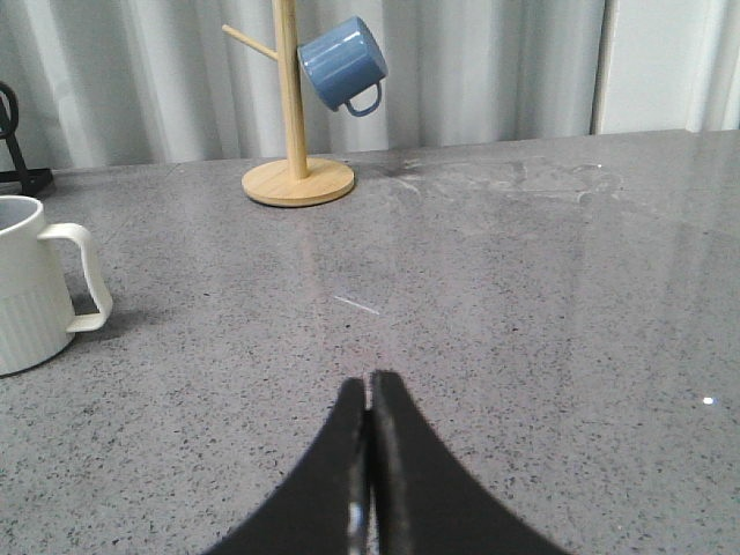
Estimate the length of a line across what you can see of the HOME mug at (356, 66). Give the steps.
Real size ≈ 7.8 cm
Endpoints: (315, 90), (381, 53)
Size in the image = √((381 − 315)² + (90 − 53)²) = 76 px
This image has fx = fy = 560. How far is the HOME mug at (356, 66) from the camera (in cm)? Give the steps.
Depth = focal length × real size ÷ size in the image = 560 × 7.8 ÷ 76 = 57.5 cm
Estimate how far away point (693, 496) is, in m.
0.252
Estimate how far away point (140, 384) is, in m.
0.345
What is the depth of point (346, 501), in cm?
7.1
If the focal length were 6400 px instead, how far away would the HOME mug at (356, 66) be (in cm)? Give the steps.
Depth = focal length × real size ÷ size in the image = 6400 × 7.8 ÷ 76 = 656.8 cm
